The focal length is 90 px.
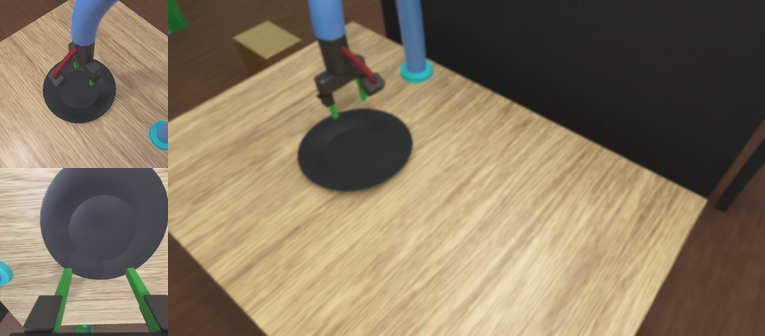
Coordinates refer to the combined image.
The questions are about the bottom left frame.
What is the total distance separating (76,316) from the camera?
1.321 ft

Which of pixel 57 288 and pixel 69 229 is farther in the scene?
pixel 69 229

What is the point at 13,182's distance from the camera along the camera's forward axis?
0.591 feet

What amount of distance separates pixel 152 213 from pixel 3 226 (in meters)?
0.318

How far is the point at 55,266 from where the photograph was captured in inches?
10.69

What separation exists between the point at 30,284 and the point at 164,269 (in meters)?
0.412

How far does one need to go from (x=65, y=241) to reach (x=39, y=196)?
10.0 cm

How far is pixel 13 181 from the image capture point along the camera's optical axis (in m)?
0.179

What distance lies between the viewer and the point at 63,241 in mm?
222

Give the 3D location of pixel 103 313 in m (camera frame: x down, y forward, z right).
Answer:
(0.251, 0.380, 0.080)

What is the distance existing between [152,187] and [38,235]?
0.246 meters

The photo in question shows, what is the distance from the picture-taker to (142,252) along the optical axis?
8.53 inches

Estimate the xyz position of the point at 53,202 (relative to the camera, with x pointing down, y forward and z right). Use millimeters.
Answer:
(-91, 177, -55)

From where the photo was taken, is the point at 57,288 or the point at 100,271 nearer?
the point at 57,288

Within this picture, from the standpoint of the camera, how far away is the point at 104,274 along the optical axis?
10.09 inches

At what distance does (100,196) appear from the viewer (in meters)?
0.176
